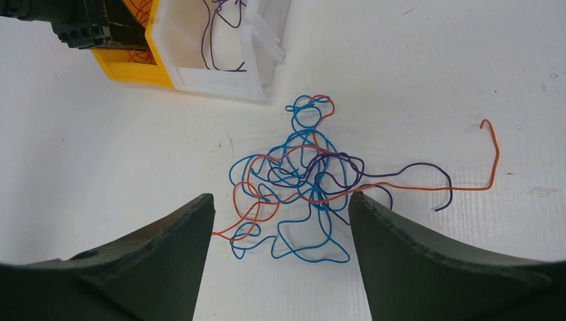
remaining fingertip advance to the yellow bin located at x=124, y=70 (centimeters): 24.4
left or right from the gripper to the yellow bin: left
